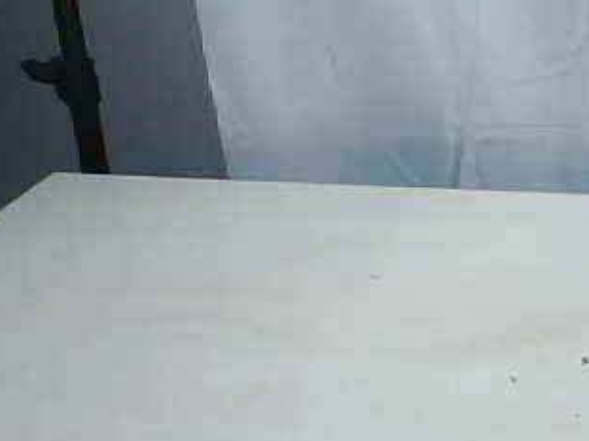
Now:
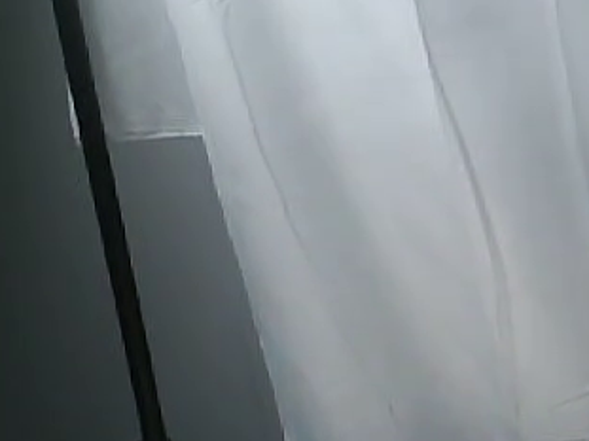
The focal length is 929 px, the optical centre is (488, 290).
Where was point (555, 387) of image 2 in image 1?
[516, 64]
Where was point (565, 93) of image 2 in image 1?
out of view
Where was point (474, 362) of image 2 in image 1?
[432, 23]
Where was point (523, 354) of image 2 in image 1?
[487, 22]
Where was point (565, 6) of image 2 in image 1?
out of view
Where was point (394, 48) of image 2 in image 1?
out of view
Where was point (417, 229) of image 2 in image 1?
out of view
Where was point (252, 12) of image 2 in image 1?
out of view
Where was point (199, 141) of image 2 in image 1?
out of view
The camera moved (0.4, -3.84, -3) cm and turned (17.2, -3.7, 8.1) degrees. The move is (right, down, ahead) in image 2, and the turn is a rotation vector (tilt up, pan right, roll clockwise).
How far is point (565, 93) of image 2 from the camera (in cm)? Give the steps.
Same point in image 1: out of view, so can't triangulate
Depth by eye ≈ 69.9 cm
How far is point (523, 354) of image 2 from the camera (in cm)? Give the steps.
Same point in image 1: (487, 22)
Lens distortion: small
Without the rotation = (487, 22) rotated by (-17.2, 3.7, -8.1) degrees = (529, 306)
Parallax in y = 306 - 354 = -48 px
Pixels from centre = 306 - 290 = 16 px
Depth = (focal length · move down - pixels from centre · move ahead) / parallax = (929 · (-3.84) - 16 · (-3)) / (-48) = (-3567.36 - (-48)) / (-48) = -3519.36 / (-48) = 73.3 cm
